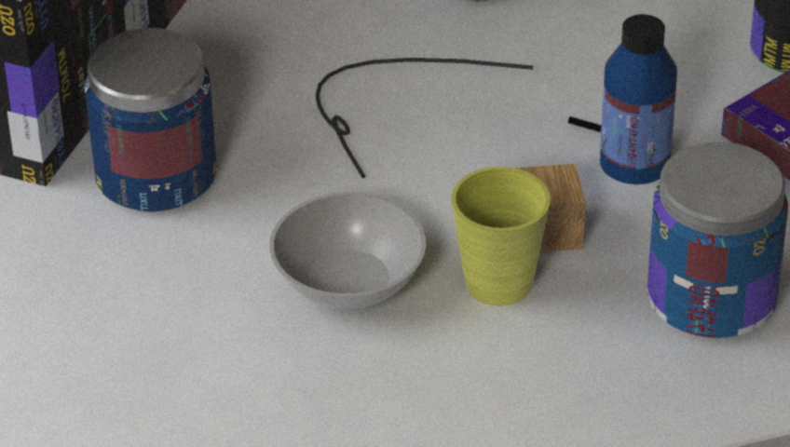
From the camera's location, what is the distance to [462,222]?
1.716 metres

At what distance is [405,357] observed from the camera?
1.726 m

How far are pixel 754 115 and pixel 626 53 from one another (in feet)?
0.426

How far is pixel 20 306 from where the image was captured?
1.767 metres

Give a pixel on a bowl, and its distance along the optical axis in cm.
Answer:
(347, 249), 180.1 cm

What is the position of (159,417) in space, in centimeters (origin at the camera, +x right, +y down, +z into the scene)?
(-15.4, 12.7, 168.6)

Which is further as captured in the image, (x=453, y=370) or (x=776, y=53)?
(x=776, y=53)

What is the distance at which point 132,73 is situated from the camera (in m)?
1.789

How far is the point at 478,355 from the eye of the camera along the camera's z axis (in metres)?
1.726

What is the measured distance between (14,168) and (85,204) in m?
0.061

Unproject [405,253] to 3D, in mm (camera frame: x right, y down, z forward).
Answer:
(7, 21, 1780)

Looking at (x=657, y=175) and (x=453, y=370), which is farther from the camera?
(x=657, y=175)

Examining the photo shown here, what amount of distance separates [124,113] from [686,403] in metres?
0.436

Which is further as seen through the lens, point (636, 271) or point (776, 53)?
point (776, 53)

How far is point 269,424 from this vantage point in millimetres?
1680

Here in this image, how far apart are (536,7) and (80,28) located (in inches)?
14.85

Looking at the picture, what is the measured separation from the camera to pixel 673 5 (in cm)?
202.0

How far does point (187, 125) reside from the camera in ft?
5.889
